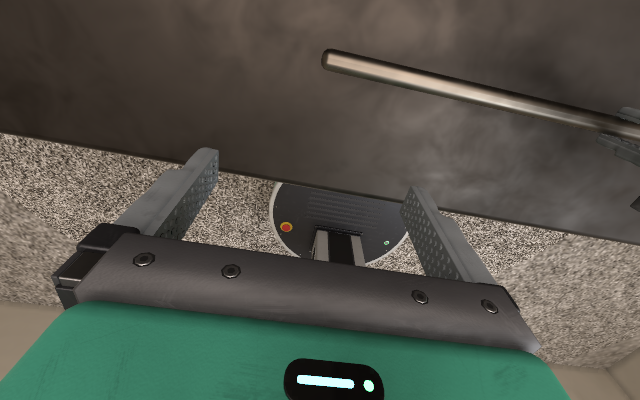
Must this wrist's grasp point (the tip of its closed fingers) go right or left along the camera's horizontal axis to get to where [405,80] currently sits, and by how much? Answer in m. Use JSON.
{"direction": "right", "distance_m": 0.088}

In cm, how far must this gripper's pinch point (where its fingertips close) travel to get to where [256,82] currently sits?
23.2

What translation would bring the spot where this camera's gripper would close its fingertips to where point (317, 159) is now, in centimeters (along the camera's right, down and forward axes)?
(-0.1, -4.7, 23.1)

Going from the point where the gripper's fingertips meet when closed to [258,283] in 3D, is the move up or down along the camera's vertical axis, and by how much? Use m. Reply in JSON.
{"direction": "down", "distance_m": 0.031}

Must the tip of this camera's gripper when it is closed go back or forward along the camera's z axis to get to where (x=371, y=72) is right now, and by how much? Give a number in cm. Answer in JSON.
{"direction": "forward", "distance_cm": 10.8}

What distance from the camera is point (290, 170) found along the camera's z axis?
0.404 meters

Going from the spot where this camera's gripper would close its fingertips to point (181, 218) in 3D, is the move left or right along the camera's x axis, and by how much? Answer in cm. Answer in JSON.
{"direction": "left", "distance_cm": 5.4}

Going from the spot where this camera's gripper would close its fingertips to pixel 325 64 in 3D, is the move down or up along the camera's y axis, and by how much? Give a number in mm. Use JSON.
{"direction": "up", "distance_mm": 121}

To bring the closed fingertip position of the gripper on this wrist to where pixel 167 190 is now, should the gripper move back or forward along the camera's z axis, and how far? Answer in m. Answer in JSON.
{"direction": "back", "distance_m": 0.052}

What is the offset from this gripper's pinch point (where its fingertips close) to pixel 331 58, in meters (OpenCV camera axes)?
(0.014, -0.125, 0.102)

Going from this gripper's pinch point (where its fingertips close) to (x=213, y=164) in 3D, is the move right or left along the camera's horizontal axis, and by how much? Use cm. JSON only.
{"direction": "left", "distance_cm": 5.3}

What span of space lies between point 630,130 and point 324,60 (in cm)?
34.2

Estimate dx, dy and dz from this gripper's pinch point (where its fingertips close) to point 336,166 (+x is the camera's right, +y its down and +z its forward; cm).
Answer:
(2.7, -3.8, 23.7)

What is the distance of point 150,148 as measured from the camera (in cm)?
38.5

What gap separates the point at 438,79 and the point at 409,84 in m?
0.028

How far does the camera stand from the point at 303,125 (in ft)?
1.209

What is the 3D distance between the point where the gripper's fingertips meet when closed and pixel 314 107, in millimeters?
220

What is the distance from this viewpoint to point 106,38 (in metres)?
0.313

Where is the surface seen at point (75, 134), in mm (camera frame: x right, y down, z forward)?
(-327, -88, 374)
